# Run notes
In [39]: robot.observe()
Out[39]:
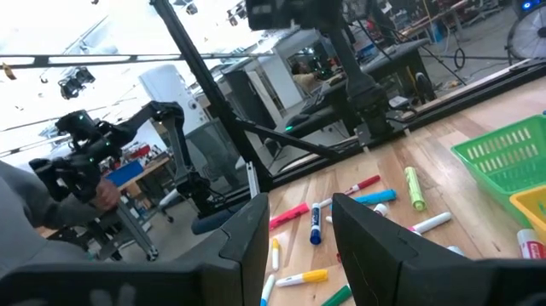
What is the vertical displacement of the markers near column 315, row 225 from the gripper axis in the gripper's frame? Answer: According to the wrist camera, the markers near column 315, row 225 sit relative to the claw's center line at 23.1 cm down.
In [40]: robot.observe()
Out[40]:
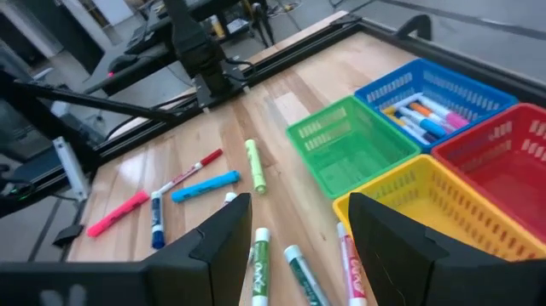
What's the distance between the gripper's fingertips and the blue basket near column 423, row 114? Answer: Measured at the fingertips, my distance to the blue basket near column 423, row 114 is 34.5 cm.
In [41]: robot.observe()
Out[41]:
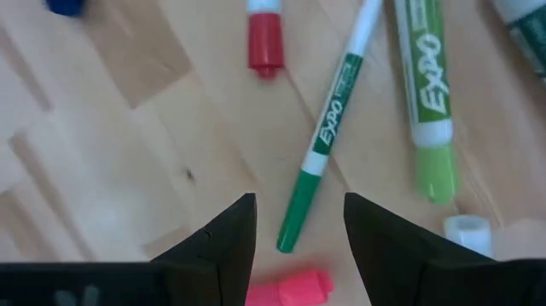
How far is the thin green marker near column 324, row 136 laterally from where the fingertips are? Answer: With respect to the gripper tips, the lateral displacement of the thin green marker near column 324, row 136 is 1.4 cm to the right.
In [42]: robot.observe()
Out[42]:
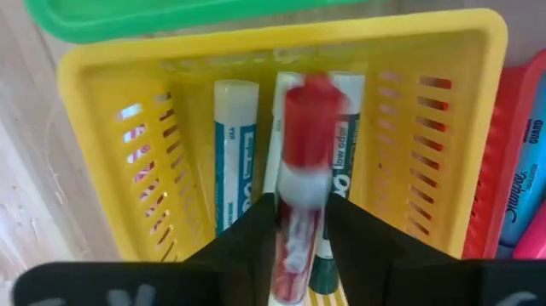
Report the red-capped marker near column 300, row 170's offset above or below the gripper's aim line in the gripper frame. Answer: To bring the jaws onto the red-capped marker near column 300, row 170 vertically in the wrist view, the gripper should travel 2.1 cm up.
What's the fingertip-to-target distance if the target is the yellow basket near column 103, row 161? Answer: From the end effector fingertips to the yellow basket near column 103, row 161 it is 6.9 cm.
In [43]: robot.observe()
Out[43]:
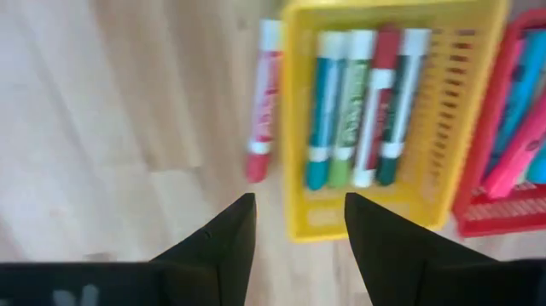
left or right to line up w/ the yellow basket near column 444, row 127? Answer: The yellow basket near column 444, row 127 lies to the gripper's right.
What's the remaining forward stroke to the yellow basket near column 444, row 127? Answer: In the gripper's forward direction, the gap from the tips to the yellow basket near column 444, row 127 measures 8.1 cm.
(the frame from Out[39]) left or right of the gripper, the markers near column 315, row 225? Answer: Relative to my fingers, the markers near column 315, row 225 are on my right.
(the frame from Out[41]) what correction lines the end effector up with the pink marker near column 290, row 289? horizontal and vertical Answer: Lining the jaws up with the pink marker near column 290, row 289 requires a translation of 0.2 cm to the left and 6.5 cm down.
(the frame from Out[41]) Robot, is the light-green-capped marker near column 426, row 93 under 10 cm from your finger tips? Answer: Yes.
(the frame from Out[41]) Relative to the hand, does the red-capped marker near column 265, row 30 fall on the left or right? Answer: The red-capped marker near column 265, row 30 is positioned to the gripper's left.
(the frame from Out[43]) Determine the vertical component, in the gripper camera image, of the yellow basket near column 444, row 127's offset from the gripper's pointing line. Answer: The gripper's vertical error to the yellow basket near column 444, row 127, expressed in its own frame, is 0.8 cm up.
